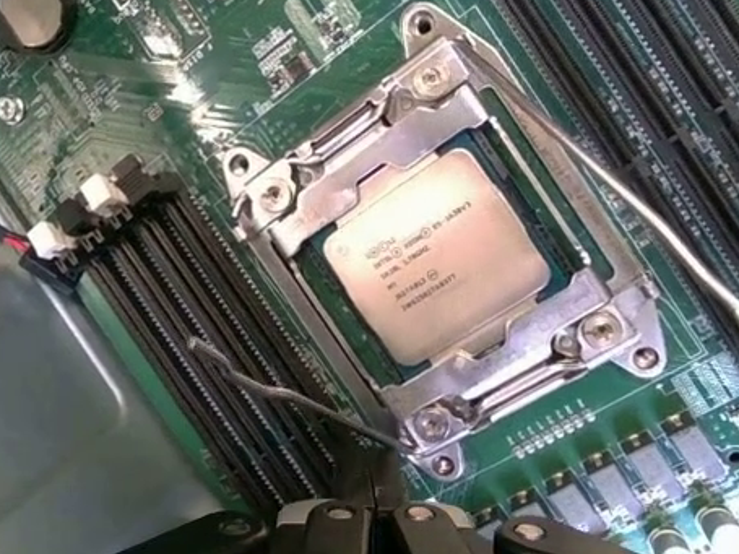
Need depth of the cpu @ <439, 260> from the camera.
Its depth is about 15 cm.
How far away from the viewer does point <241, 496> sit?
Point <241, 496> sits about 18 cm away.
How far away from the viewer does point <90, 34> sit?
The camera is 17 cm from point <90, 34>.
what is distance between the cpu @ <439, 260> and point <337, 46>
I get 6 cm.
